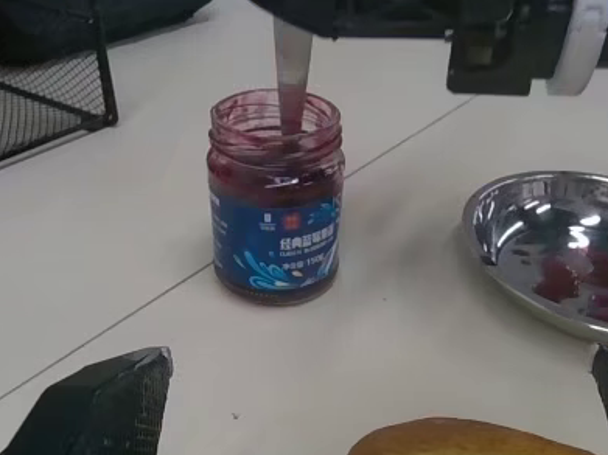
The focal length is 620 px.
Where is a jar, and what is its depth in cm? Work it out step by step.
Position in the image: (276, 182)
Endpoints: (276, 90), (276, 303)
Apparent span = 303 - 90 = 213 px
Actual span: about 9.0 cm
Depth = focal length * actual span / apparent span = 620 * 9.0 / 213 = 26.2 cm
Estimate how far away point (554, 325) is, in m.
0.274
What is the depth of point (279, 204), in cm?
24.3
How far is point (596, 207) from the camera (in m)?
0.333
